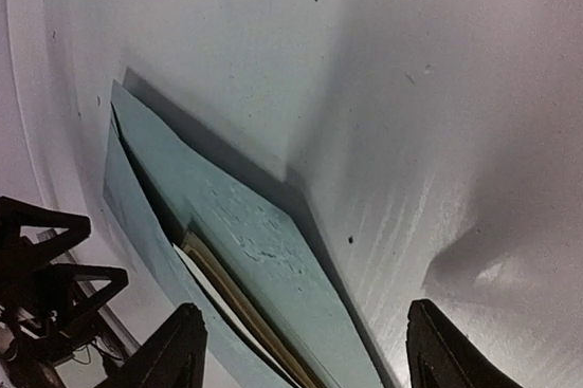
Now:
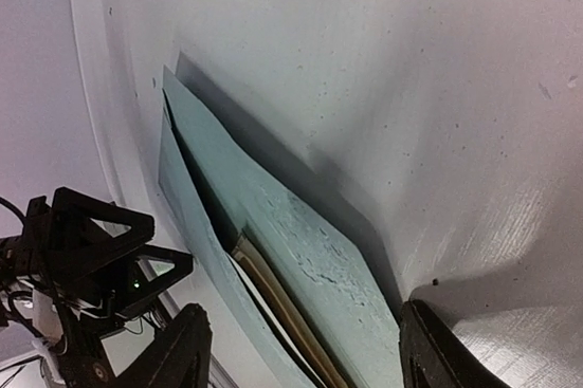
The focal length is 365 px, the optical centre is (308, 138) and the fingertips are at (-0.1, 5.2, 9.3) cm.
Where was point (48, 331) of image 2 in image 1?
out of view
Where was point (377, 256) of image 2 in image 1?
[306, 222]
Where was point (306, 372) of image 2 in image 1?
[258, 354]
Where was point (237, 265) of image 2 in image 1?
[186, 259]
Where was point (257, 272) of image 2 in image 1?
[205, 262]
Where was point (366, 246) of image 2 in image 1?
[297, 215]
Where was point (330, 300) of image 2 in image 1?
[272, 276]
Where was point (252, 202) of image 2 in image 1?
[197, 195]
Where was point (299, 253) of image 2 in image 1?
[242, 235]
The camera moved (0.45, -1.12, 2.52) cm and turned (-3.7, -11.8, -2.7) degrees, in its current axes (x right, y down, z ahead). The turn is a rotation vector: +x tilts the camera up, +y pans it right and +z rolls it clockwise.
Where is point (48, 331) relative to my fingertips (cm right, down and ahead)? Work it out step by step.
Match in image 1: out of view, so can't triangulate
Depth by eye ≈ 18.0 cm
Right of the camera ≈ -17.7 cm
Down from the camera ≈ 13.2 cm
From the fingertips = (right, down, depth) - fingertips = (-17.7, 13.2, 18.0) - (-0.1, 5.2, 9.3) = (-17.6, 8.0, 8.7) cm
Is that point where the fingertips would close? no
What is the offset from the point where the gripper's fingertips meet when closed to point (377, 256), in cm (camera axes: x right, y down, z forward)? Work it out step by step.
Match in image 1: (306, 222)
Lens distortion: small
Without the rotation = (306, 222) rotated by (3.7, 11.8, 2.7) degrees = (378, 200)
Disparity in y = 200 - 256 = -56 px
Pixels from centre = 200 - 138 = 62 px
Depth = (focal length * move down - pixels from centre * move ahead) / disparity = (365 * (-1.12) - 62 * 2.52) / (-56) = (-408.8 - 156.24) / (-56) = -565.04 / (-56) = 10.1 cm
Right of the camera ≈ 2.0 cm
Down from the camera ≈ 3.4 cm
From the fingertips = (right, down, depth) - fingertips = (2.0, 3.4, 10.1) - (-0.1, 5.2, 9.3) = (2.1, -1.8, 0.8) cm
Is that point where the fingertips would close? maybe
